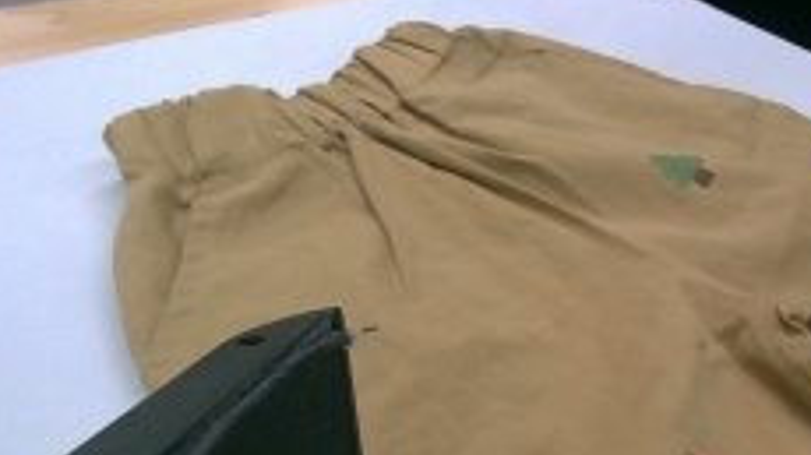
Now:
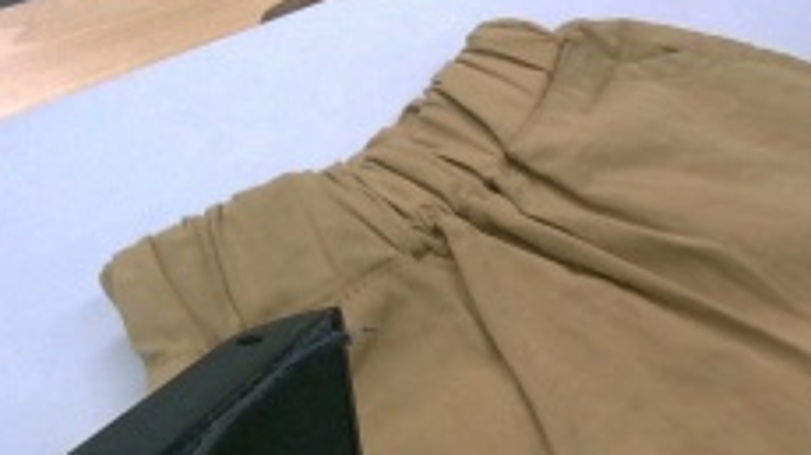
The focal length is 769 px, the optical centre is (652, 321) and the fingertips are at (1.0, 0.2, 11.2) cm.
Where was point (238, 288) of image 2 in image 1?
[196, 145]
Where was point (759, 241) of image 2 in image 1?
[570, 160]
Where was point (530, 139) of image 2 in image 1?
[419, 91]
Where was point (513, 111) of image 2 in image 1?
[411, 76]
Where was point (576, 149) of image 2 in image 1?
[450, 99]
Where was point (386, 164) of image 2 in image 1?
[311, 95]
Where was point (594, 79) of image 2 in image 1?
[478, 65]
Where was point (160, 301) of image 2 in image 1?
[142, 145]
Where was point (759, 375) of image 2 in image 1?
[552, 234]
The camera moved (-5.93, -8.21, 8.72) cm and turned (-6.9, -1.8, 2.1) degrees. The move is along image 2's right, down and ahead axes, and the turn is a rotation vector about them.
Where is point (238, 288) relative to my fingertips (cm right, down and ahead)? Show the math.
Match in image 1: (196, 145)
Lens distortion: small
Corrected for the turn = (196, 145) rotated by (6.9, 1.8, -2.1) degrees = (205, 66)
Parallax in y = 66 - 288 = -222 px
Pixels from centre = 66 - 321 = -255 px
Depth = (focal length * move down - pixels from centre * move ahead) / parallax = (769 * (-8.21) - (-255) * 8.72) / (-222) = (-6313.49 - (-2223.6)) / (-222) = -4089.89 / (-222) = 18.4 cm
Right of the camera = (x - centre x) * depth / focal length = (238 - 652) * 18.4 / 769 = -9.9 cm
Down from the camera = (y - centre y) * depth / focal length = (288 - 321) * 18.4 / 769 = -0.8 cm
From the fingertips = (right, down, depth) - fingertips = (-9.9, -0.8, 18.4) - (1.0, 0.2, 11.2) = (-10.9, -1.0, 7.2) cm
Between the fingers? no
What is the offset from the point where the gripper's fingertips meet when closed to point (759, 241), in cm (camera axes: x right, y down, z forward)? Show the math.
Match in image 1: (570, 160)
Lens distortion: small
Corrected for the turn = (570, 160) rotated by (6.9, 1.8, -2.1) degrees = (584, 64)
Parallax in y = 64 - 241 = -177 px
Pixels from centre = 64 - 321 = -257 px
Depth = (focal length * move down - pixels from centre * move ahead) / parallax = (769 * (-8.21) - (-257) * 8.72) / (-177) = (-6313.49 - (-2241.04)) / (-177) = -4072.45 / (-177) = 23.0 cm
Right of the camera = (x - centre x) * depth / focal length = (759 - 652) * 23.0 / 769 = 3.2 cm
Down from the camera = (y - centre y) * depth / focal length = (241 - 321) * 23.0 / 769 = -2.4 cm
From the fingertips = (right, down, depth) - fingertips = (3.2, -2.4, 23.0) - (1.0, 0.2, 11.2) = (2.2, -2.6, 11.8) cm
Between the fingers? no
